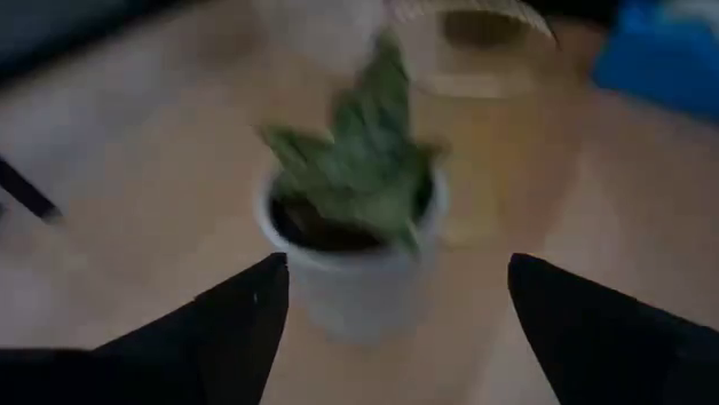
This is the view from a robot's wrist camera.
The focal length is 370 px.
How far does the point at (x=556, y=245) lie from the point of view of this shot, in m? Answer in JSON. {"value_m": 0.211}
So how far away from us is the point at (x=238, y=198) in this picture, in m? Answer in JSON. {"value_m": 0.251}
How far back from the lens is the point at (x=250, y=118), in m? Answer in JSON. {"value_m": 0.308}
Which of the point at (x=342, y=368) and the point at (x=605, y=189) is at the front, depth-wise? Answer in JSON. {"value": "point at (x=342, y=368)"}
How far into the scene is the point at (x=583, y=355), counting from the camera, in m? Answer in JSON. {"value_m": 0.074}
